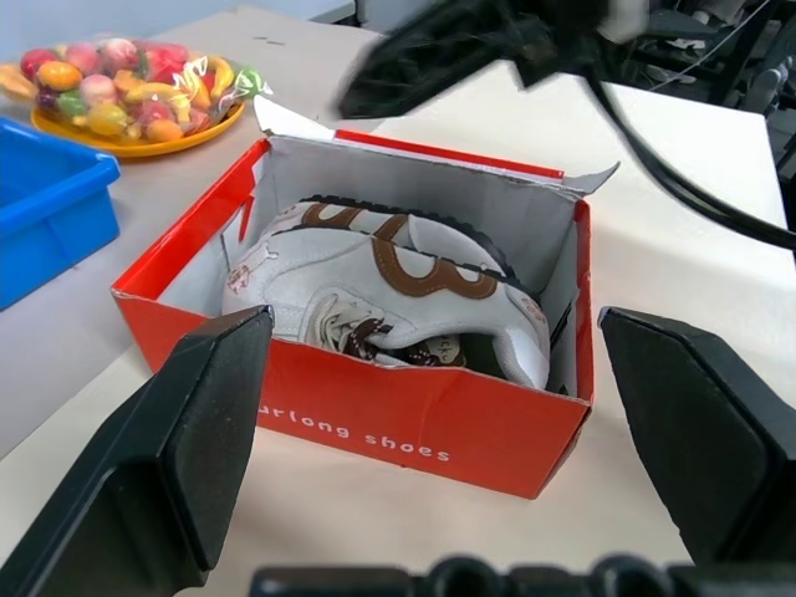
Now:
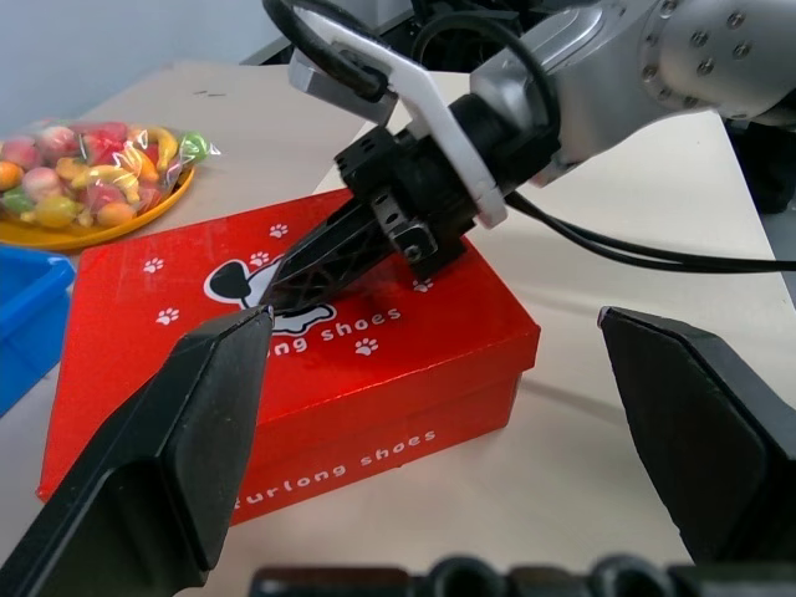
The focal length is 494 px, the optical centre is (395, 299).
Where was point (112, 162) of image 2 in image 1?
[170, 81]
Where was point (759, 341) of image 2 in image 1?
[772, 358]
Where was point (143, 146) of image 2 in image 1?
[201, 72]
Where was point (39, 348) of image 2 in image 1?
[73, 238]
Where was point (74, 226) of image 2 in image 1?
[122, 136]
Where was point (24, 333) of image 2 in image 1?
[62, 219]
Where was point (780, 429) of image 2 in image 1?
on the gripper
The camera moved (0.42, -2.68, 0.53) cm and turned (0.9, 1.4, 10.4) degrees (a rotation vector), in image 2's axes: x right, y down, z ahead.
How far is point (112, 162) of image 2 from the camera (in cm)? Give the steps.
In image 1: (170, 81)
Lens distortion: small
Corrected for the turn = (170, 81) rotated by (-0.9, -1.4, -10.4) degrees = (121, 133)
Disparity in y = 133 - 162 = -29 px
Pixels from centre = 133 - 299 = -166 px
Depth = (focal length * move down - pixels from centre * move ahead) / disparity = (494 * (-2.68) - (-166) * 0.53) / (-29) = (-1323.92 - (-87.98)) / (-29) = -1235.94 / (-29) = 42.6 cm
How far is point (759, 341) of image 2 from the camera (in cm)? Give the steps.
In image 1: (772, 358)
Lens distortion: too large to triangulate
Estimated depth: about 30.1 cm
